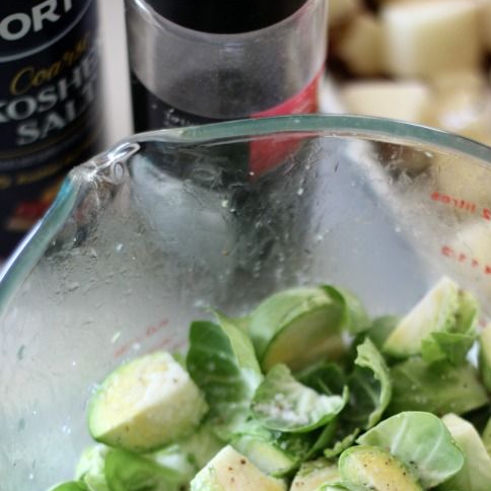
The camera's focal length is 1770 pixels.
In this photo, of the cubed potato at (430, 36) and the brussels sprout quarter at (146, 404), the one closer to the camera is the brussels sprout quarter.
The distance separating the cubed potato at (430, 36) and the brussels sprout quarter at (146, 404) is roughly 184 millimeters.
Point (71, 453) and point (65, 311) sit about 39 millimeters from each other.
